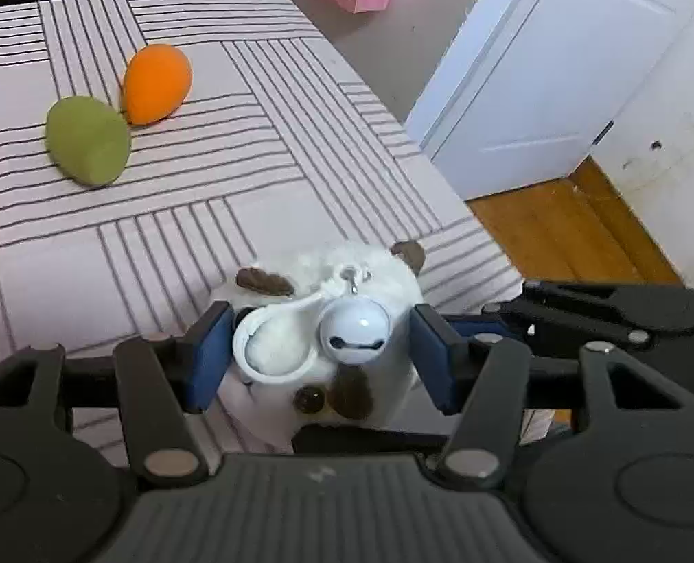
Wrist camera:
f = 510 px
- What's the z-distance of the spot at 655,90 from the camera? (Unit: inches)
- The spot at 655,90 sits about 51.8 inches away.
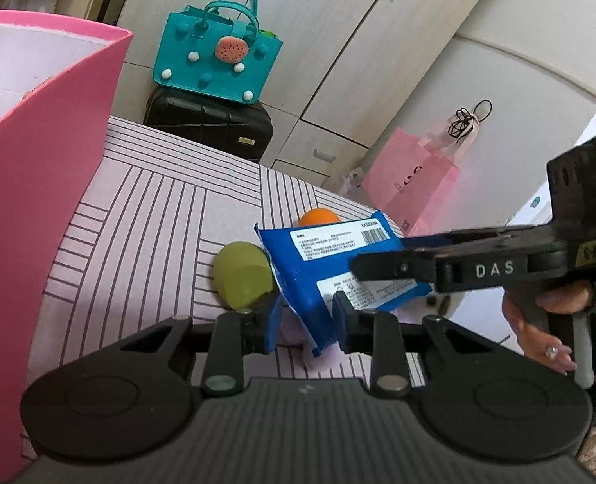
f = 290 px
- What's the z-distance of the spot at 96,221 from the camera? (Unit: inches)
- The spot at 96,221 sits about 6.5 inches away.
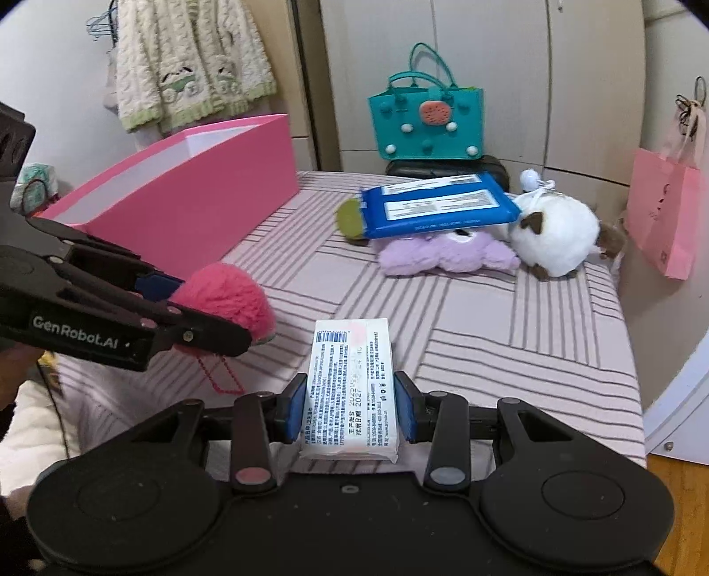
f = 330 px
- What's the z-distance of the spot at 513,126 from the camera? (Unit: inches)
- The spot at 513,126 sits about 32.3 inches away.
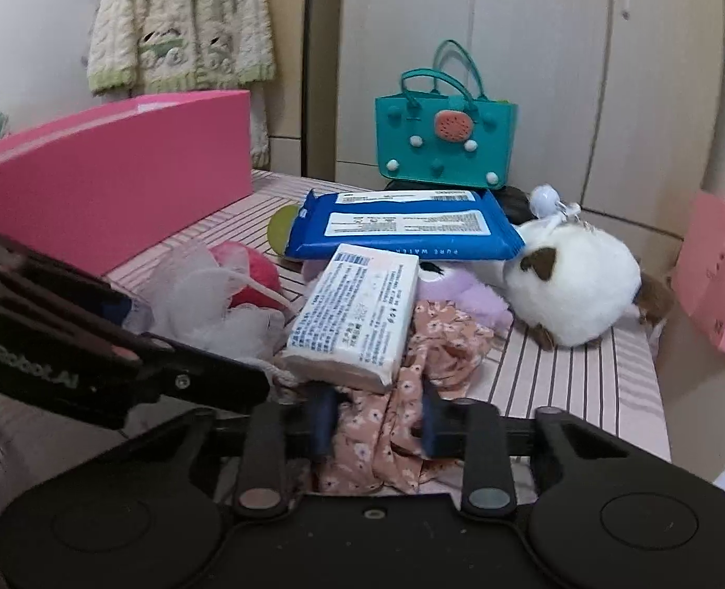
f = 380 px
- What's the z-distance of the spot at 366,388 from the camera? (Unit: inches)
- The spot at 366,388 sits about 5.2 inches away.
